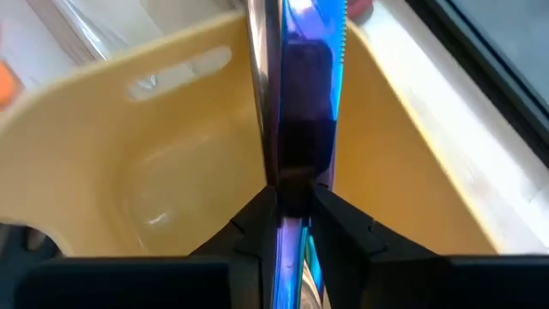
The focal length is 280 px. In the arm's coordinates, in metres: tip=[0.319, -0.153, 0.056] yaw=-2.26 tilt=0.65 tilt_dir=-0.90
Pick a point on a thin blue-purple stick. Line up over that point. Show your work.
Thin blue-purple stick: at (295, 102)
Where the gripper would land: (299, 202)
Gap right in the picture ≈ -0.007 m
Gap up in the picture ≈ 0.031 m
Picture right, in the arm's axes = (cos(yaw), sin(yaw)) = (cos(-2.26), sin(-2.26)) = (-0.636, -0.772)
Picture up, in the arm's axes = (-sin(yaw), cos(yaw)) = (0.772, -0.636)
Move = gap right * picture right + gap up * picture up = -0.007 * (-0.636, -0.772) + 0.031 * (0.772, -0.636) = (0.028, -0.014) m
Goal = tip + move = (0.319, -0.153) + (0.028, -0.014) = (0.347, -0.167) m
Length of the move = sqrt(0.028^2 + (-0.014)^2) = 0.031 m
Lined up before moving (within 0.02 m)? 0.031 >= 0.02, so no
